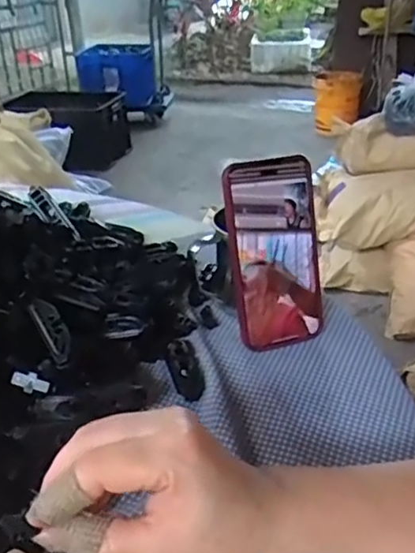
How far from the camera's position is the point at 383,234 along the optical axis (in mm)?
2077

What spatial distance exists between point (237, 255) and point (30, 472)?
232mm

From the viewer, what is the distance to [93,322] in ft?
1.613

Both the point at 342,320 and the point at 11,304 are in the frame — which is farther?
the point at 342,320

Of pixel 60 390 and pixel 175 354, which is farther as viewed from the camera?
pixel 175 354

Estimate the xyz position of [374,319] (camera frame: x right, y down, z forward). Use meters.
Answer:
(0.594, 0.152, 2.154)

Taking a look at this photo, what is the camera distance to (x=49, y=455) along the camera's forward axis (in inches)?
16.69

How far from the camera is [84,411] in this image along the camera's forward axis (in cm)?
43.0

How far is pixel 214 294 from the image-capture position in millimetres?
613

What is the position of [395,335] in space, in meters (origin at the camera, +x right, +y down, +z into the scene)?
(0.614, 0.194, 1.969)

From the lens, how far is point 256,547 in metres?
0.285

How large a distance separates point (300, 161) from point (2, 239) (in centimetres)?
25.4

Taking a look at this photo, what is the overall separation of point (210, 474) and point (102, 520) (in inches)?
2.05

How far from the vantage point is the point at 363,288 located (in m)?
2.289

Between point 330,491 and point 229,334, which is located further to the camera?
point 229,334

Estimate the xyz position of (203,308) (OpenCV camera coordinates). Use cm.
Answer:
(-0.3, 3.2, 59.7)

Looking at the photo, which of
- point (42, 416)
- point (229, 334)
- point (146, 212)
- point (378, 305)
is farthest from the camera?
point (378, 305)

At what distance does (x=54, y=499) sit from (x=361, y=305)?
203.0 cm

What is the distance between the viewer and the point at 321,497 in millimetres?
304

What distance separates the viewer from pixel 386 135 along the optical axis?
2.115 m

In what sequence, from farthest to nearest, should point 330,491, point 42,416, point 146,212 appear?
point 146,212
point 42,416
point 330,491

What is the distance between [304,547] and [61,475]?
0.411ft

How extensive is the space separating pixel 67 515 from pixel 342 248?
1936 mm
